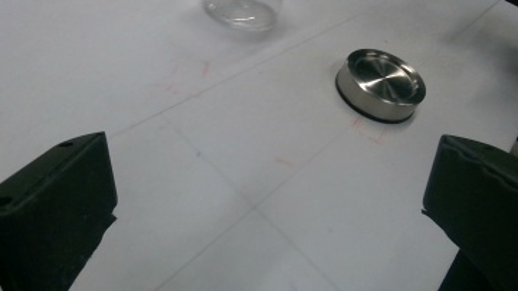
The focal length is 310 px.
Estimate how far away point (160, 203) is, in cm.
17.5
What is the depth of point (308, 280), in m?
0.168
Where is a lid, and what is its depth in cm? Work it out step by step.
Location: (380, 84)
Edges: (344, 63), (415, 108)
Size in the image = √((415 - 344)² + (108 - 63)²) = 84 px
Real size ≈ 6.7 cm
Depth = focal length · real size / size in the image = 310 · 6.7 / 84 = 24.7 cm
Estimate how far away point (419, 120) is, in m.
0.270
